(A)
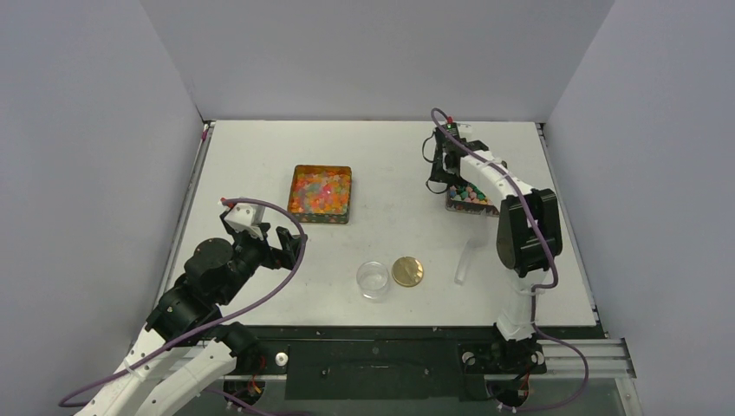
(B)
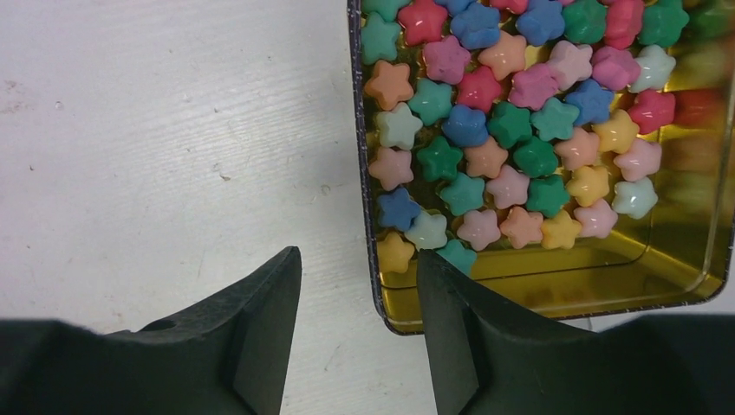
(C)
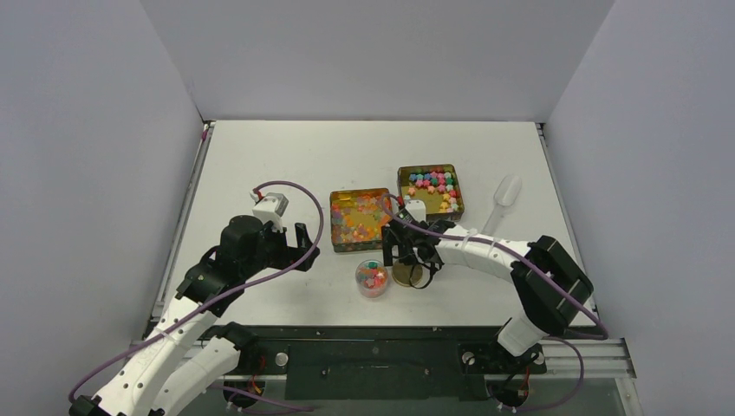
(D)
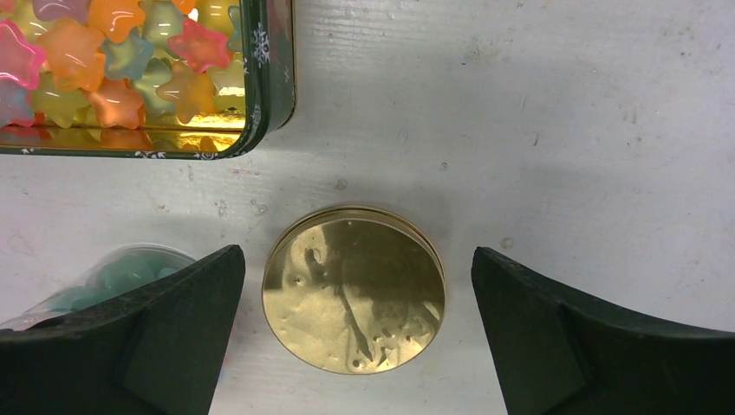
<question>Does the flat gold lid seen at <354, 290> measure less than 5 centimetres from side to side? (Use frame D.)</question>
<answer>no</answer>
